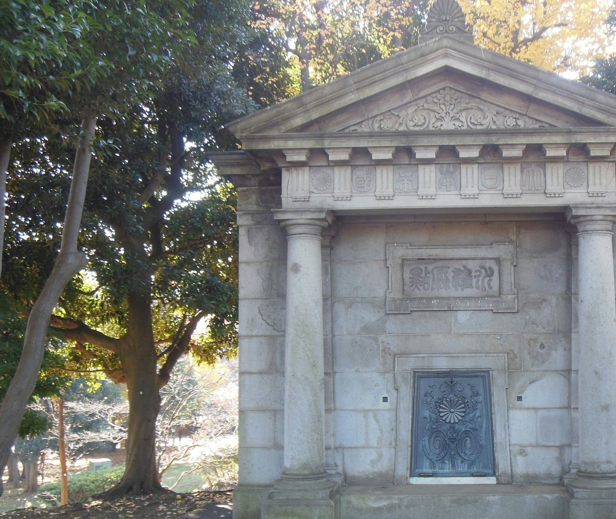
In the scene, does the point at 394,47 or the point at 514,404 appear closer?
the point at 514,404

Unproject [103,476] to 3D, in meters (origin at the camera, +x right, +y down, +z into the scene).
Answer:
(-8.33, 8.88, 26.93)

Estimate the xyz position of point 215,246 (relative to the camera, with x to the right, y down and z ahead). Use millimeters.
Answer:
(-2061, -282, 14770)

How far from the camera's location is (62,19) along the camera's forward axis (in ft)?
21.8

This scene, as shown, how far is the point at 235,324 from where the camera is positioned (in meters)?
14.0

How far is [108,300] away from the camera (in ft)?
48.1

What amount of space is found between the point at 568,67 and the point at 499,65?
11649 mm

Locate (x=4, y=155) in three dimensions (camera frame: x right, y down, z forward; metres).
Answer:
(-3.76, -1.28, 8.29)

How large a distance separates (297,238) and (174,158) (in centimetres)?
772

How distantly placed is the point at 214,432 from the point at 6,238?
58.1 ft

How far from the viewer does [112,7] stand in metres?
8.22

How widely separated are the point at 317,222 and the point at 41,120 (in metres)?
3.35

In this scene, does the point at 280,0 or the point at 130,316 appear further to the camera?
the point at 280,0

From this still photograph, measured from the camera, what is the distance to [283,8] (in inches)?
746

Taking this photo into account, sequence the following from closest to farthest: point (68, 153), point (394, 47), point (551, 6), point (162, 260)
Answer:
point (68, 153) → point (162, 260) → point (551, 6) → point (394, 47)

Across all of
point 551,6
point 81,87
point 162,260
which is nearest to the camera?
point 81,87

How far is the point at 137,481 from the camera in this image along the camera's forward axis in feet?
46.3

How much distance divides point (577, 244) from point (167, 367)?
1036 cm

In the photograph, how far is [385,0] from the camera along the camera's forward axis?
20940mm

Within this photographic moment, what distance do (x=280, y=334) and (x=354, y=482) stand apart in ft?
6.84

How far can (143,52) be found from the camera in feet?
28.7

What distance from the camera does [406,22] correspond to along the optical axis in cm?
2087

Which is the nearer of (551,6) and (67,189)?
(67,189)
